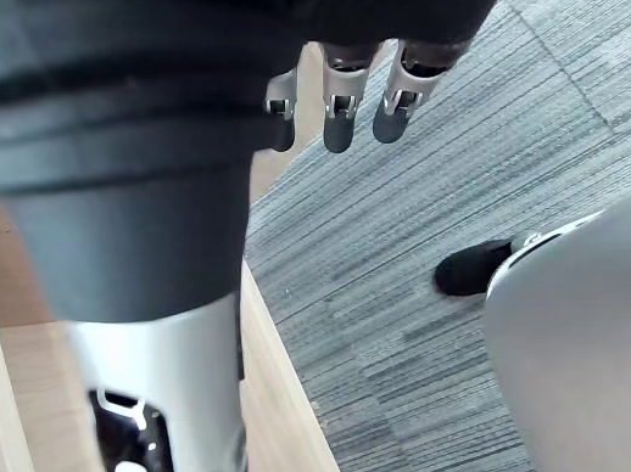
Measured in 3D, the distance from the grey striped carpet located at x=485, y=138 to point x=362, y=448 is 52 cm.
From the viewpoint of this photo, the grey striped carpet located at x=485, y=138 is 57 cm away.
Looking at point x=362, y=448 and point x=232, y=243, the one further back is point x=362, y=448.
